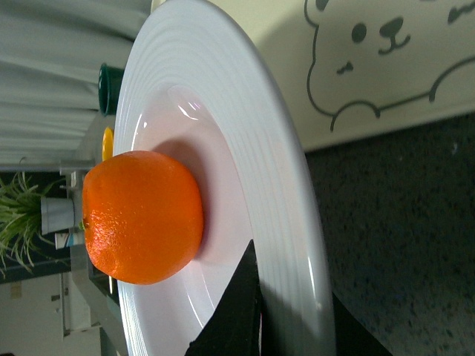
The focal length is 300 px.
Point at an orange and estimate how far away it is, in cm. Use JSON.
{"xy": [142, 208], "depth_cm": 13.8}
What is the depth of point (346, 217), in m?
0.175
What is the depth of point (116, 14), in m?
0.444
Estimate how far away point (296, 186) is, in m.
0.061
